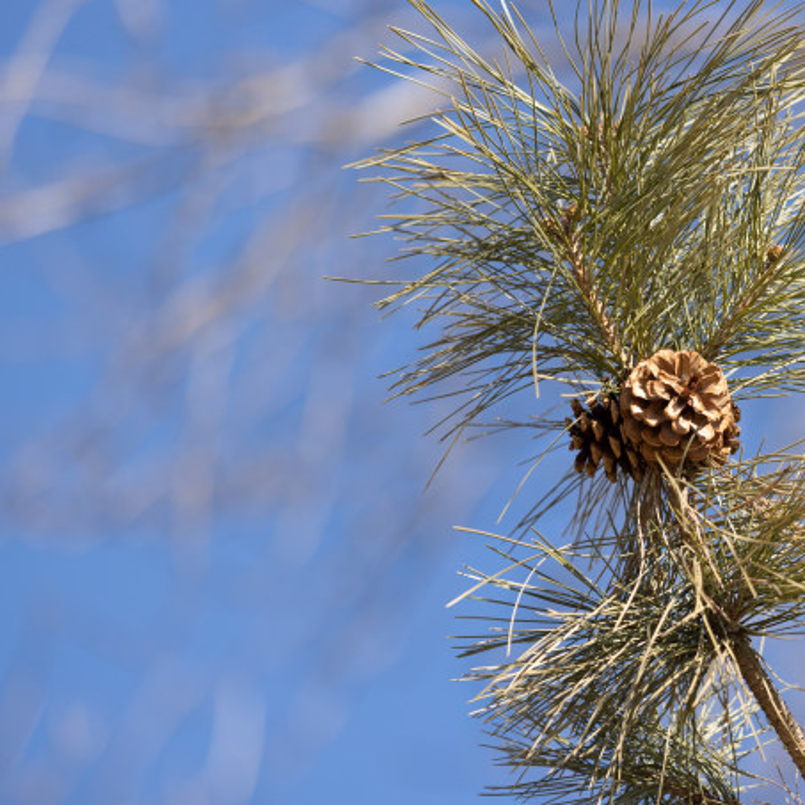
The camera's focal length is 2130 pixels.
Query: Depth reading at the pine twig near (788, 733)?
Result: 105 centimeters.
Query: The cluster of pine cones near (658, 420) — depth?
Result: 102 centimeters.
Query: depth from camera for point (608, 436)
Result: 105 centimeters.
